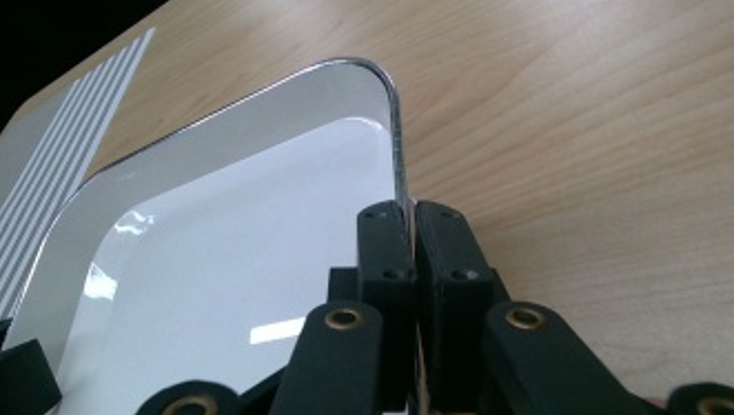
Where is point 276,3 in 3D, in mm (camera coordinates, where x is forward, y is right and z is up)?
(377, -71, 159)

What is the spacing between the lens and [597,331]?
12.9 cm

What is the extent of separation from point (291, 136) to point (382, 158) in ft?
0.133

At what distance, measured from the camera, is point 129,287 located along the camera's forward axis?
0.650 ft

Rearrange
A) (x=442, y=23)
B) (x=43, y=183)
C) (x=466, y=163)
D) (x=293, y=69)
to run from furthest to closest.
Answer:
(x=43, y=183) → (x=293, y=69) → (x=442, y=23) → (x=466, y=163)

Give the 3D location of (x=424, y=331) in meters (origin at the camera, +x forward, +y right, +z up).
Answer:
(0.081, 0.010, -0.021)

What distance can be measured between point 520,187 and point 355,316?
0.372 feet

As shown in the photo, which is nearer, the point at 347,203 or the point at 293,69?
the point at 347,203

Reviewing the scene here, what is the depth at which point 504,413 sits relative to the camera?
6.7 centimetres

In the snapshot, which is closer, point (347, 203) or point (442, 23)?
point (347, 203)

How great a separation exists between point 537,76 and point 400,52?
8.3 cm

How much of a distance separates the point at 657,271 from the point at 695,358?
2.4 centimetres

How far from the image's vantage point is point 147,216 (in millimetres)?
209

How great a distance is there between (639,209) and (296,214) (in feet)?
0.365

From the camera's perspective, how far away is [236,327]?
6.55 inches

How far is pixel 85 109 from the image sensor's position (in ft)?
1.657

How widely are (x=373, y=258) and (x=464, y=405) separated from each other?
0.028m

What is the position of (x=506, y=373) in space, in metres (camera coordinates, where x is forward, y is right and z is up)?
(0.062, 0.018, -0.022)

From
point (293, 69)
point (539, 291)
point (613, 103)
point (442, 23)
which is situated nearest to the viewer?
point (539, 291)

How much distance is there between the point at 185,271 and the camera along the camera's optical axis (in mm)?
190

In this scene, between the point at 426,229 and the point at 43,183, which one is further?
the point at 43,183

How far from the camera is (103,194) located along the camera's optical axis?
0.667 ft

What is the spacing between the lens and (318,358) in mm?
61
